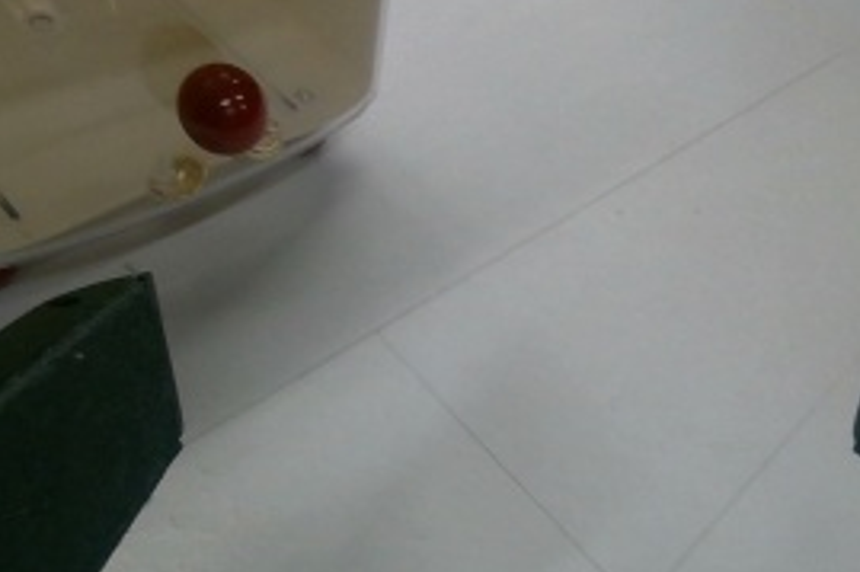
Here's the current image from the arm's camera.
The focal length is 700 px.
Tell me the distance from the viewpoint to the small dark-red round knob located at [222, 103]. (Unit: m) 0.134 m.
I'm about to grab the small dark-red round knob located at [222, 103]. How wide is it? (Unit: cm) 1.7 cm.
